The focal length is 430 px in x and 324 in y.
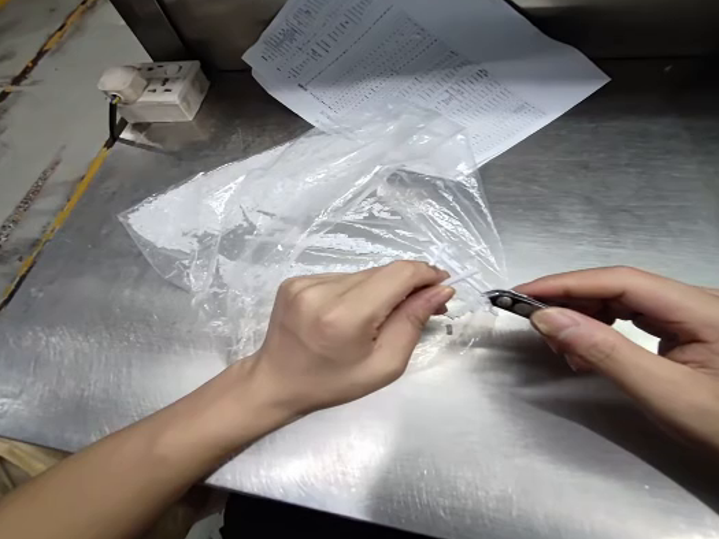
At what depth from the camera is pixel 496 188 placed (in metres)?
0.38

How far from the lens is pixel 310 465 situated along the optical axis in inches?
11.36

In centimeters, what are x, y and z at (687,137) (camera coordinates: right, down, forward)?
(27.7, -15.0, 38.6)

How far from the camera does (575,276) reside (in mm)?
217

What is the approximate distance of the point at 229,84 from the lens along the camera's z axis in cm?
48.4

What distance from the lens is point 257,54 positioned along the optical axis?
16.67 inches

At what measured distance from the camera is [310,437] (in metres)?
0.30

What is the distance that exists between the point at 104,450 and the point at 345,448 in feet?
0.49

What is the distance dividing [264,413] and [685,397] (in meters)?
0.19

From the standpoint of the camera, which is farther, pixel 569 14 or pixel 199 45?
pixel 199 45

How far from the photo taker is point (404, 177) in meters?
0.36

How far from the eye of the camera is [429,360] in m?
0.31

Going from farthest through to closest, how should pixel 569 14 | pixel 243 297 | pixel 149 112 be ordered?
pixel 149 112 > pixel 569 14 > pixel 243 297

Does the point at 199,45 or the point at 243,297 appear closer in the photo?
the point at 243,297

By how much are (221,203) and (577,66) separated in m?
0.37

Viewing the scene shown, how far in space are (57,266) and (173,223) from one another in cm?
12.7

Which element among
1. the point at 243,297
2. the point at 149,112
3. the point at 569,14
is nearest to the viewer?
the point at 243,297

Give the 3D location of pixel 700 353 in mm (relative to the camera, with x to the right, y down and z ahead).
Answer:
(142, 46, 199)

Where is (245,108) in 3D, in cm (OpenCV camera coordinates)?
(-13.1, -24.5, 46.3)

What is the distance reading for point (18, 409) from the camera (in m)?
0.32

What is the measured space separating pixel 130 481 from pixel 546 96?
1.685 feet

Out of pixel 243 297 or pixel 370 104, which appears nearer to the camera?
pixel 243 297

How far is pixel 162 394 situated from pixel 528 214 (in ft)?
1.14
